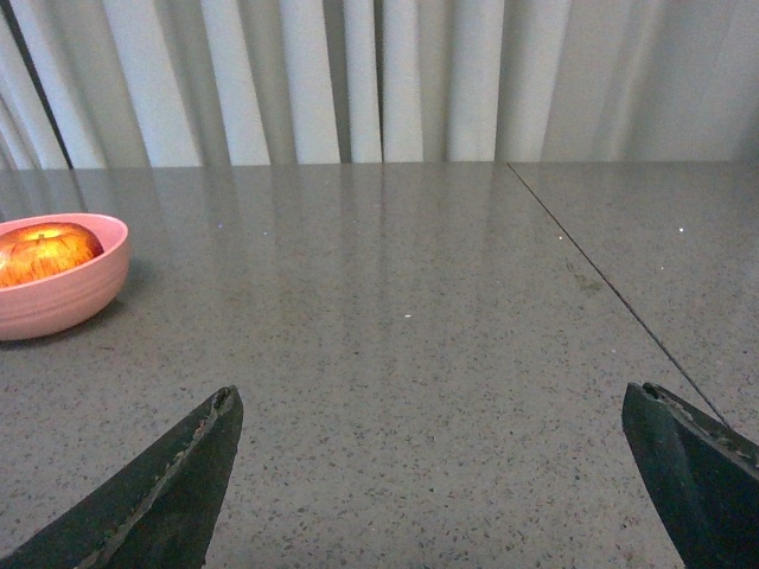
How far forward until the jaws are level with the bowl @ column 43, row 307?
[1] 168 millimeters
[2] 262 millimeters
1
what's the forward distance to the apple from the fingertips along the gripper's axis
[1] 137 millimeters
[2] 210 millimeters
2
What lateral offset do the fingertips have to make up to be aligned with the apple?
[1] right 237 millimeters
[2] left 237 millimeters
2
How far must I translate sideways so my jaws align with the bowl?
[1] right 216 millimeters
[2] left 216 millimeters
2
